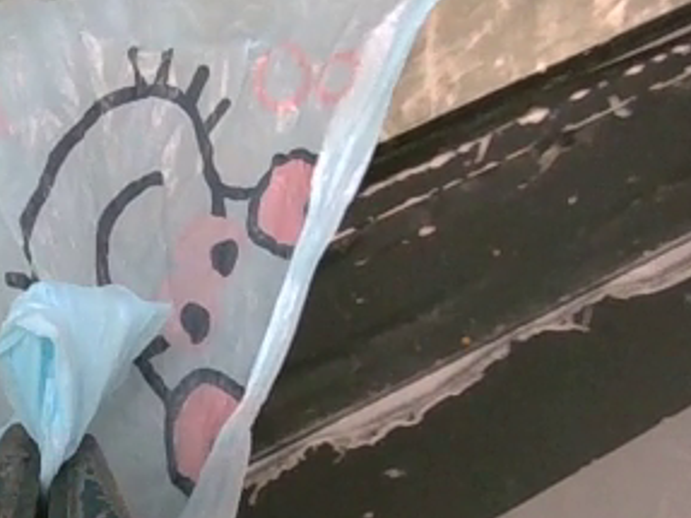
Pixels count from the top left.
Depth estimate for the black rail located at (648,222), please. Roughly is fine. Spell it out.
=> Thirty-seven centimetres.
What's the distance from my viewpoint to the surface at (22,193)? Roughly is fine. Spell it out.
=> Seventeen centimetres.
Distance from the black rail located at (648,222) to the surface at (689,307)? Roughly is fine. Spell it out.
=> Three centimetres.
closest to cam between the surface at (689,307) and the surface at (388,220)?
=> The surface at (388,220).
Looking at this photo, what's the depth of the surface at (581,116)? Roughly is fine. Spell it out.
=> Thirty-six centimetres.
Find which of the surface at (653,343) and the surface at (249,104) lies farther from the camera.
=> The surface at (653,343).
